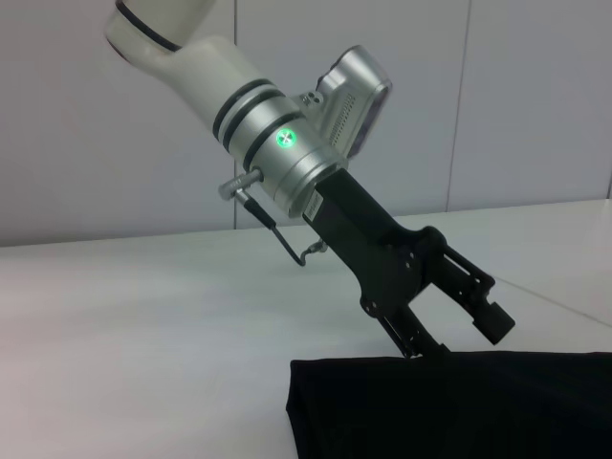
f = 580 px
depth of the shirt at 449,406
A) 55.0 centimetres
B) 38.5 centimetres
B

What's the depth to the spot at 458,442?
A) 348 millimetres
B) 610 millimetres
A

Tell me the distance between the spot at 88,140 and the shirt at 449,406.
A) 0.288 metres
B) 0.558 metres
B

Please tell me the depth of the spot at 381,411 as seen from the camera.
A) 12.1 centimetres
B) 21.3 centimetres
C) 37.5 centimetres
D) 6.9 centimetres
C

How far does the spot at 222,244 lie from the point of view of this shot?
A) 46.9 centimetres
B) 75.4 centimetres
B

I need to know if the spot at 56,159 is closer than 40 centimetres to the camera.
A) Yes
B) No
B

